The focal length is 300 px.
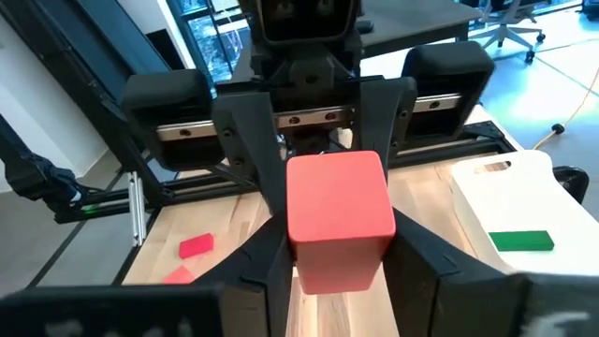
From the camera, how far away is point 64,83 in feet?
1.709

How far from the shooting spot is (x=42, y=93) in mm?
2652

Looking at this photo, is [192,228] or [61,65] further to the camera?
[192,228]

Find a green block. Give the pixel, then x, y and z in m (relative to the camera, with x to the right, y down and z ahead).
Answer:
(519, 241), at (0.305, 0.100, 0.424)

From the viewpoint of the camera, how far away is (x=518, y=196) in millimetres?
491

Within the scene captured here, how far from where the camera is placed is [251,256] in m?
0.070

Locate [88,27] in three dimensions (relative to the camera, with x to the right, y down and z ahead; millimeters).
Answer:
(-1823, -1204, 2537)

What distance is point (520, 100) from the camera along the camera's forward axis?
7.243 feet

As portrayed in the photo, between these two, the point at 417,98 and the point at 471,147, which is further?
the point at 471,147

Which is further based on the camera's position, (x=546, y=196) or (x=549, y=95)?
(x=549, y=95)

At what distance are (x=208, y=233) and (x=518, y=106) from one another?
2416mm

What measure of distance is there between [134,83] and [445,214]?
1.617 feet

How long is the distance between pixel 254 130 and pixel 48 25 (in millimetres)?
539

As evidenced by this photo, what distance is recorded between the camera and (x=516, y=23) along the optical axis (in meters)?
2.779

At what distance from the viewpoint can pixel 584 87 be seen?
2.156 m

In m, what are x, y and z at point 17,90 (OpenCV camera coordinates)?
(-2.336, -0.648, 2.448)

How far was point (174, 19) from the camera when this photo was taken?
11.296 feet

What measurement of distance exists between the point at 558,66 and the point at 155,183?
10.233 ft
